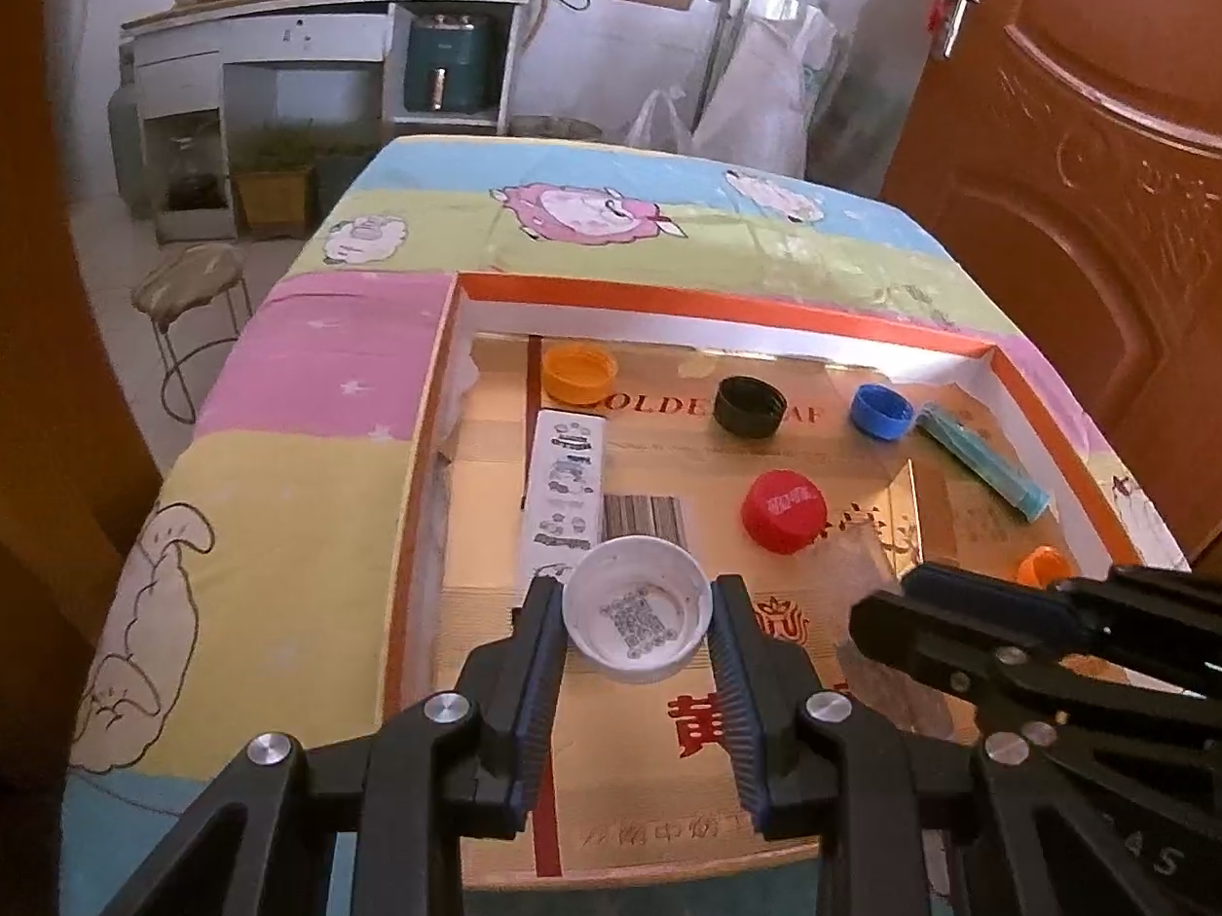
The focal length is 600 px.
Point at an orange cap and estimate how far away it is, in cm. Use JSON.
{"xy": [577, 371], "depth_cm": 24.3}
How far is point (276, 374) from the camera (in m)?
0.221
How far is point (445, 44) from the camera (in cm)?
127.0
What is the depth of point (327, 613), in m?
0.156
